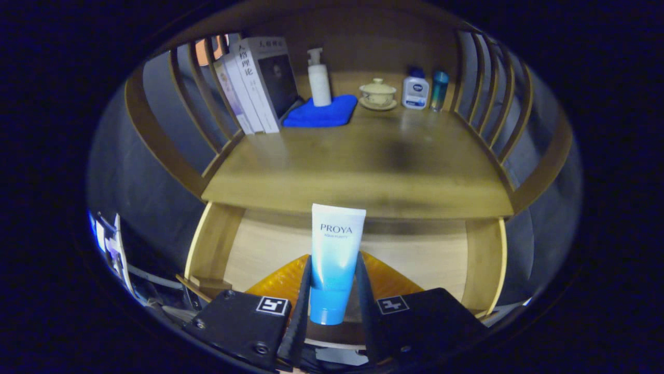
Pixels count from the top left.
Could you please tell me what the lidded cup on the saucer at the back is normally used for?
It is normally used for brewing and drinking tea.
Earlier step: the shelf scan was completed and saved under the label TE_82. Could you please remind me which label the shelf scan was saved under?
TE_82
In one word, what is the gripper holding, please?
Tube
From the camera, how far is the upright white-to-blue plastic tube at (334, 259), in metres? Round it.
Somewhere near 0.12 meters.
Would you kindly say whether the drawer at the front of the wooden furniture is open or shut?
It is open.
